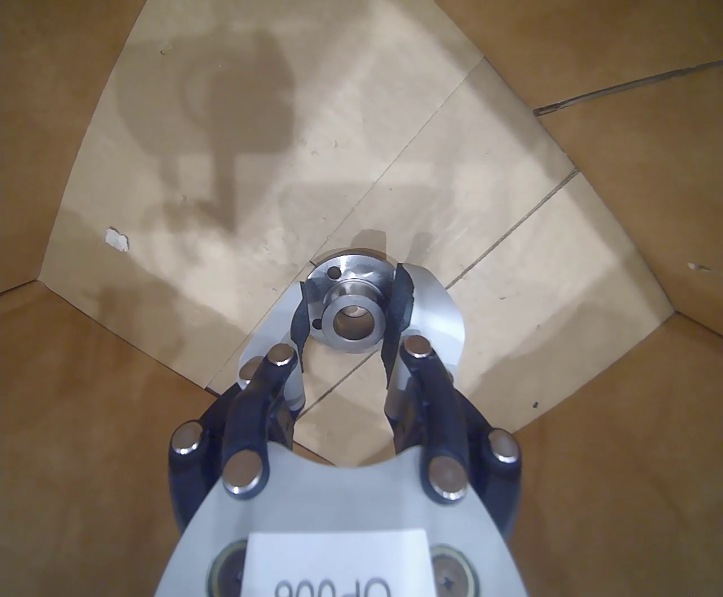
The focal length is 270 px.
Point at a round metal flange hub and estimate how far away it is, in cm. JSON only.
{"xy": [353, 320], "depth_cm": 13.4}
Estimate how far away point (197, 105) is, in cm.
10.7
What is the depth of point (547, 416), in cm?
16.0
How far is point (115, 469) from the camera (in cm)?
11.3
